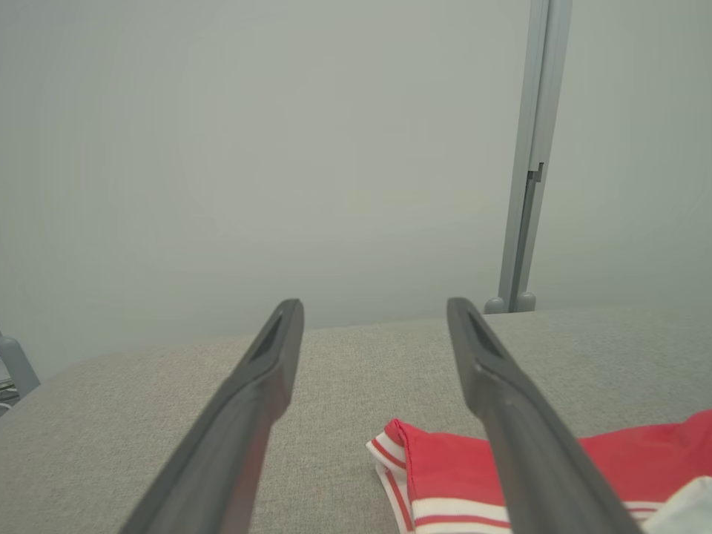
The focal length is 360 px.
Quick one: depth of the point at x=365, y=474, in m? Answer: approximately 0.232 metres
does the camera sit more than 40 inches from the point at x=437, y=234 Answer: no
